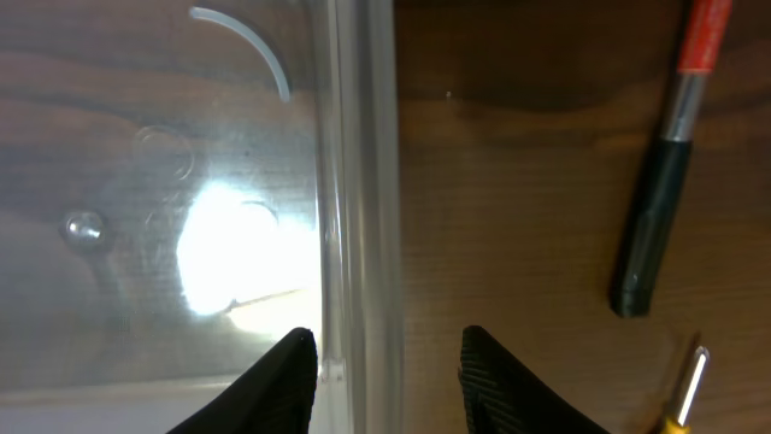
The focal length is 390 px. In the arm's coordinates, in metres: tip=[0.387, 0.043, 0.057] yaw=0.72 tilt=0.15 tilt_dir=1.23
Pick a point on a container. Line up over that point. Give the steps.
Container: at (199, 188)
Where the gripper would land: (360, 242)
Error right in the picture ≈ -0.058 m
Error up in the picture ≈ 0.025 m
Picture right, in the arm's axes = (cos(yaw), sin(yaw)) = (cos(0.72), sin(0.72)) = (0.752, 0.659)
Picture up, in the arm's axes = (-sin(yaw), cos(yaw)) = (-0.659, 0.752)
Move = error right · picture right + error up · picture up = -0.058 · (0.752, 0.659) + 0.025 · (-0.659, 0.752) = (-0.060, -0.019) m
Goal = tip + move = (0.387, 0.043) + (-0.060, -0.019) = (0.327, 0.024) m
Distance to move = √((-0.060)² + (-0.019)²) = 0.063 m
Lined up before the move (within 0.02 m)? 0.063 ≥ 0.02, so no
